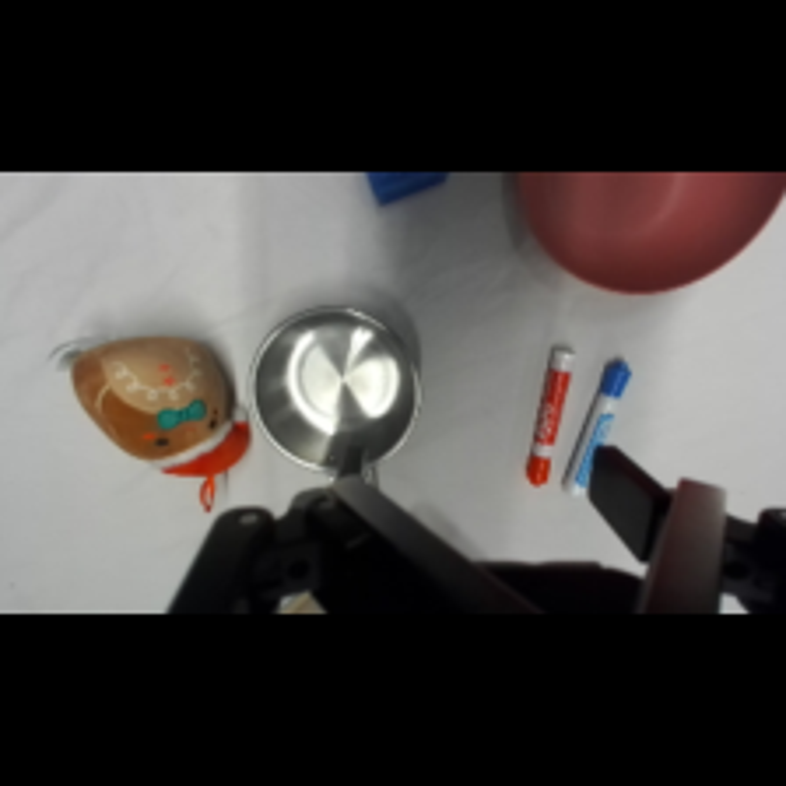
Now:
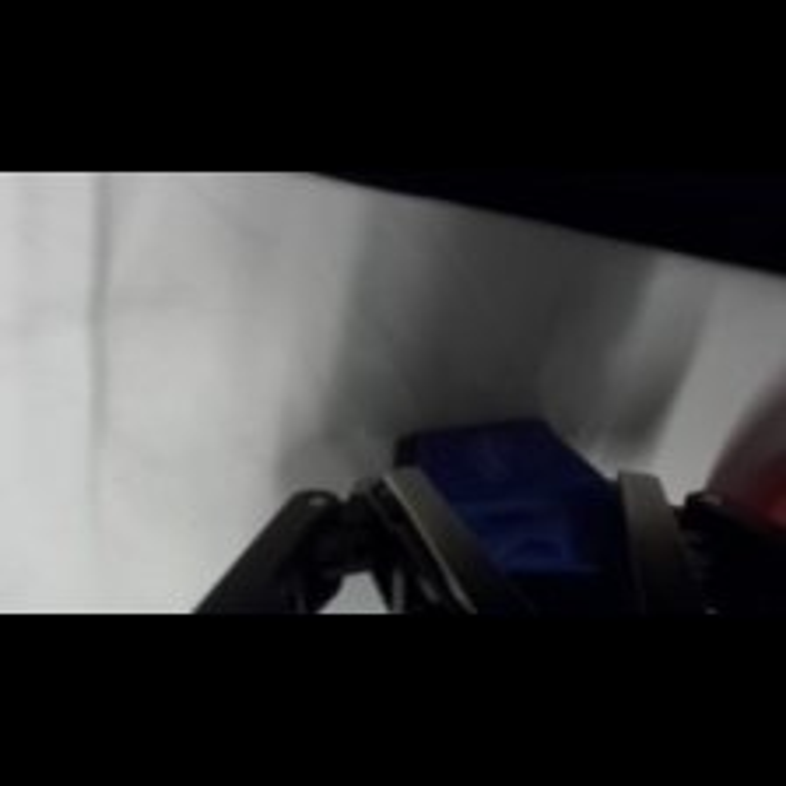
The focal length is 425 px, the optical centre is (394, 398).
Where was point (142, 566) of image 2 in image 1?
[225, 238]
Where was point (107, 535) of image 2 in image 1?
[206, 221]
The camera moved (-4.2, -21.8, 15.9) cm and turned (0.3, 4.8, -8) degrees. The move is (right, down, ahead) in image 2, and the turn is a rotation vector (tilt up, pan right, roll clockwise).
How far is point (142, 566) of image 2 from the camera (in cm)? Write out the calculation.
Same point in image 1: (225, 238)
Lens distortion: small
Corrected for the turn = (225, 238) rotated by (-0.3, -4.8, 8) degrees = (208, 210)
Parallax in y = 210 - 566 = -356 px
Pixels from centre = 210 - 398 = -188 px
Depth = (focal length * move down - pixels from centre * move ahead) / parallax = (425 * (-21.8) - (-188) * 15.9) / (-356) = (-9265 - (-2989.2)) / (-356) = -6275.8 / (-356) = 17.6 cm
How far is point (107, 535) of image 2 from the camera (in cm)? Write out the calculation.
Same point in image 1: (206, 221)
Lens distortion: small
Corrected for the turn = (206, 221) rotated by (-0.3, -4.8, 8) degrees = (190, 189)
Parallax in y = 189 - 535 = -346 px
Pixels from centre = 189 - 398 = -209 px
Depth = (focal length * move down - pixels from centre * move ahead) / parallax = (425 * (-21.8) - (-209) * 15.9) / (-346) = (-9265 - (-3323.1)) / (-346) = -5941.9 / (-346) = 17.2 cm
